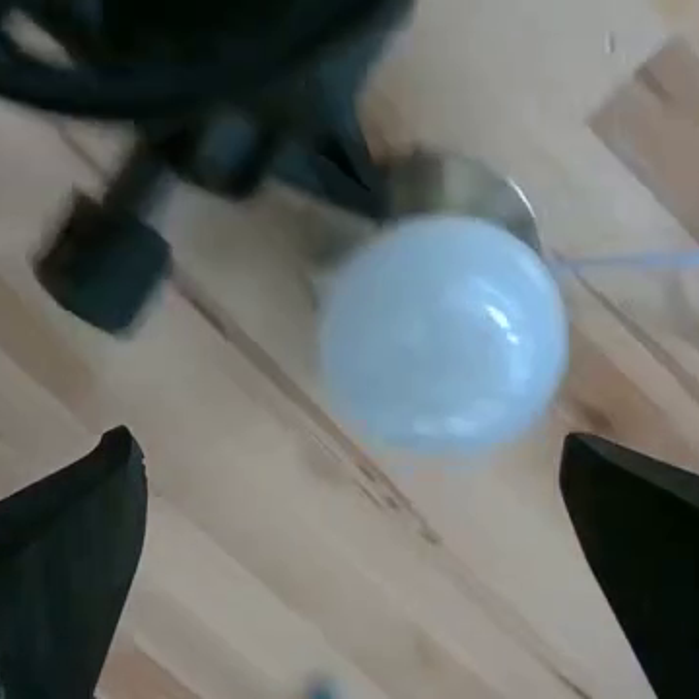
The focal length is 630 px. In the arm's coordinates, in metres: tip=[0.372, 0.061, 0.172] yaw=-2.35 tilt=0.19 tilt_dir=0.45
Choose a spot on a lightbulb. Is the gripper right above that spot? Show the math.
Lightbulb: pixel (441, 334)
Spot straight below the gripper: (375, 372)
Error right in the image ≈ 0.015 m
Error up in the image ≈ 0.011 m
Image right, in the arm's axes = (cos(yaw), sin(yaw)) = (cos(-2.35), sin(-2.35)) = (-0.703, -0.711)
Image up, in the arm's axes = (-sin(yaw), cos(yaw)) = (0.711, -0.703)
Move = error right × image right + error up × image up = 0.015 × (-0.703, -0.711) + 0.011 × (0.711, -0.703) = (-0.003, -0.018) m
Target = tip + move = (0.372, 0.061) + (-0.003, -0.018) = (0.369, 0.043) m
Length of the move = √((-0.003)² + (-0.018)²) = 0.018 m
Lined up (within 0.02 m)? 0.018 < 0.02, so yes
